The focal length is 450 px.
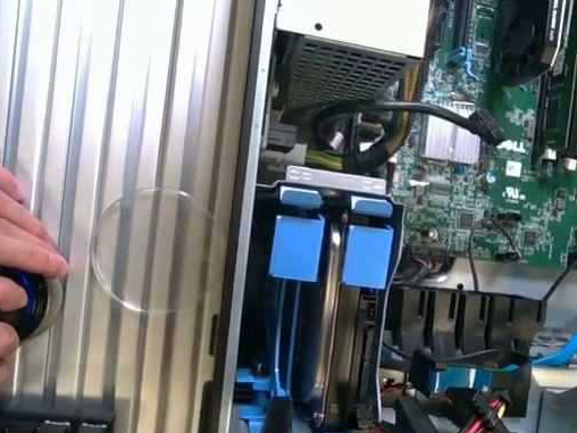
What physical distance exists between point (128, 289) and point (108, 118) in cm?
12.6

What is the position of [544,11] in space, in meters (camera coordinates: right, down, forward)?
(0.165, -0.132, 0.285)

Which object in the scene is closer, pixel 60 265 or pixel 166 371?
pixel 60 265

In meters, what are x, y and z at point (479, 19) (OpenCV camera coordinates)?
(0.150, -0.154, 0.350)

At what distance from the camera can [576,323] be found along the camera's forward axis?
316 millimetres

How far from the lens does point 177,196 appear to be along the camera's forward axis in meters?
0.341

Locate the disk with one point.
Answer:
[335,351]

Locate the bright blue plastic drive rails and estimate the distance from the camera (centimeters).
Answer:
(295, 246), 18.8 centimeters

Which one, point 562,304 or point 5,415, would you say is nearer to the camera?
point 5,415

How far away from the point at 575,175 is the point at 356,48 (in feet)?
0.910

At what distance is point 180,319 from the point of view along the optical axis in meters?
0.339

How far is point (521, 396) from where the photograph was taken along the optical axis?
262 millimetres

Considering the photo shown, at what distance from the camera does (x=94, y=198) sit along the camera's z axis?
0.333m

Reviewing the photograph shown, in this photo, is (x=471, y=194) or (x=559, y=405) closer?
(x=559, y=405)

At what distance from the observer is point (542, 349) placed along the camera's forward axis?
1.065 ft

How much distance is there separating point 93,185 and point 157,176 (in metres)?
0.045

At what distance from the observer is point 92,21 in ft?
1.102

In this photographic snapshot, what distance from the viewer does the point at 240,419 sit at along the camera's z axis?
207 mm

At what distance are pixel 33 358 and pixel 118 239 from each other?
10.5 centimetres
